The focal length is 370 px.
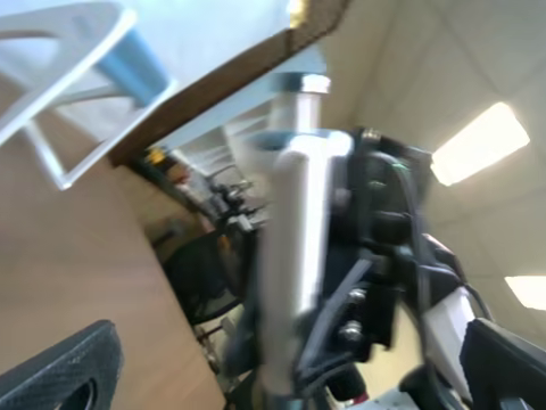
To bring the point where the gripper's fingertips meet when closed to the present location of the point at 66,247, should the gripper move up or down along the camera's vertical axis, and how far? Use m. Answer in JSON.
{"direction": "down", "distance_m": 0.034}

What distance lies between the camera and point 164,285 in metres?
0.964

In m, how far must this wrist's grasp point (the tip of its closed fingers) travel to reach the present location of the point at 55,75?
0.433

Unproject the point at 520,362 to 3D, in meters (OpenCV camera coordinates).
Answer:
(0.048, 0.030, 0.069)

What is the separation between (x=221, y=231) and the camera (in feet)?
7.975

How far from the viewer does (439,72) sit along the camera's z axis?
9.127ft

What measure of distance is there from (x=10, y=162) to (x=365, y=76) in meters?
3.718

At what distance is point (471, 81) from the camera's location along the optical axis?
252.0cm

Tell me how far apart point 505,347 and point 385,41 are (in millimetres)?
3672

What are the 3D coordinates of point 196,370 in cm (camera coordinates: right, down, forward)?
(-17.9, 38.7, 86.2)

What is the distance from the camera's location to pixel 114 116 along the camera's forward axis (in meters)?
1.033

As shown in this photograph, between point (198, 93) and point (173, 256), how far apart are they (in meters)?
1.230

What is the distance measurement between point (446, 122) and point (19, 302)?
3113 millimetres

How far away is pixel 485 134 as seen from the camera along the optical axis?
2.582m

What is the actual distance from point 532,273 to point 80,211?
3.091 m

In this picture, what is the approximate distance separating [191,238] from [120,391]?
193.4 centimetres

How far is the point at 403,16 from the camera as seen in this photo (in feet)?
9.590

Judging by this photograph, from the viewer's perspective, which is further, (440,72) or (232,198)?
(232,198)

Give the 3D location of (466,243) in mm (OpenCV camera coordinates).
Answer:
(1796, 353, 3351)

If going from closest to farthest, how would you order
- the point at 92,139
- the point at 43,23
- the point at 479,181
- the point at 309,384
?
the point at 309,384
the point at 43,23
the point at 92,139
the point at 479,181

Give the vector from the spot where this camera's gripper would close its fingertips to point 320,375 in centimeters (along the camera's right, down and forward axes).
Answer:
(1.6, 3.0, 4.7)

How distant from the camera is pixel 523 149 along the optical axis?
2.352 meters

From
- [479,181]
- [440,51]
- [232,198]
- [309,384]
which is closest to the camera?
[309,384]

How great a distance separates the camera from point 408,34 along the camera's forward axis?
294.0 cm

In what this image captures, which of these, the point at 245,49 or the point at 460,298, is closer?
the point at 460,298

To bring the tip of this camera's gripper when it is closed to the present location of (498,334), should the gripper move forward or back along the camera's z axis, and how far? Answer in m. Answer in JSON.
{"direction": "back", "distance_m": 0.018}
